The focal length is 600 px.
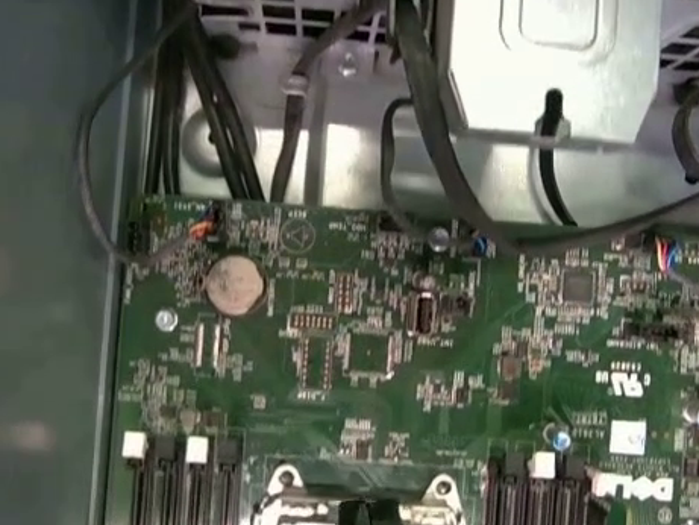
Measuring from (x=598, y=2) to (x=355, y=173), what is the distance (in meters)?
0.109

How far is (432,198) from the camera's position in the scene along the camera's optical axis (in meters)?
0.228

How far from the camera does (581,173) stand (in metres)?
0.233

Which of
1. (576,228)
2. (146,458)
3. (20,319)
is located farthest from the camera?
(576,228)

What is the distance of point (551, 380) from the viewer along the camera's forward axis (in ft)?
0.710

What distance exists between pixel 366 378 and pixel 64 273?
0.105 metres

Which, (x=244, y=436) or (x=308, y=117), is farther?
(x=308, y=117)

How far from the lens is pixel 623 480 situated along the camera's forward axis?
0.216 metres

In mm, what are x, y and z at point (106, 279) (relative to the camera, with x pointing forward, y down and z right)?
(202, 6, -82)

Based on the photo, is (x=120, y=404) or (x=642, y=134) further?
(x=642, y=134)

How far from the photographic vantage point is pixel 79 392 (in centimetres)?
18.4

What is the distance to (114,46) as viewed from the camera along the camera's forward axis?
0.633 ft

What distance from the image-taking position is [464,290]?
216 mm

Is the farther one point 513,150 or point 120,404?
point 513,150

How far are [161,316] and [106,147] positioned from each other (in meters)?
0.059

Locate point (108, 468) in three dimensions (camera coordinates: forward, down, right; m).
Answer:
(0.205, 0.072, -0.084)

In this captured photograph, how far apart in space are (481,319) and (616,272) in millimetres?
52

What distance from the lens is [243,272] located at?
20.6 cm

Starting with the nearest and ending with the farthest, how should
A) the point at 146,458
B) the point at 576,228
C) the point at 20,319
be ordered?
the point at 20,319
the point at 146,458
the point at 576,228

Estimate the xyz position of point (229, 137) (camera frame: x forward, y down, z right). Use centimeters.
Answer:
(22.4, -4.7, -4.5)

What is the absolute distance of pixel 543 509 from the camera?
21.0cm

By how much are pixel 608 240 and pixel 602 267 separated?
12 mm

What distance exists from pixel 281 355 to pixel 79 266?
0.073m
